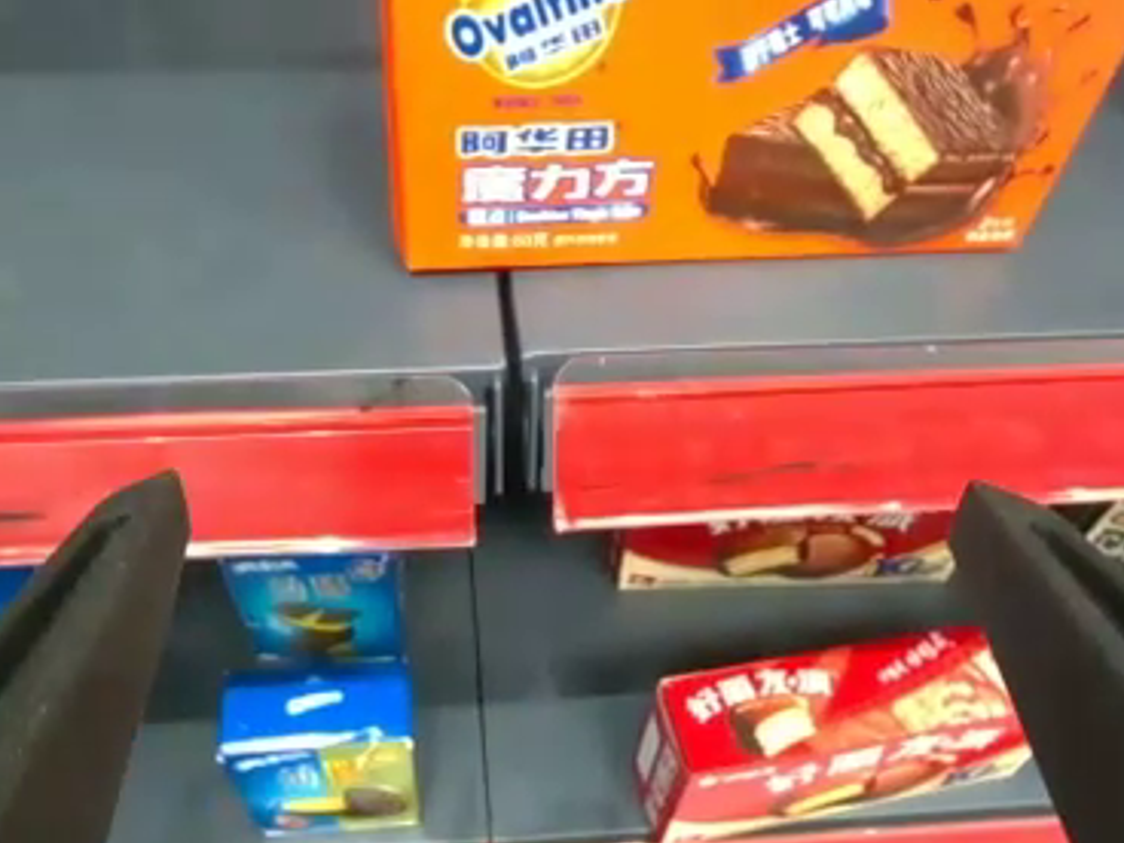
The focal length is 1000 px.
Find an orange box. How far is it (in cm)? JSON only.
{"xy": [636, 126], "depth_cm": 25.1}
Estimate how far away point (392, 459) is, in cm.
27.6
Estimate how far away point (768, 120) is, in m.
0.250
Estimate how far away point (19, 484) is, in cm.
26.8
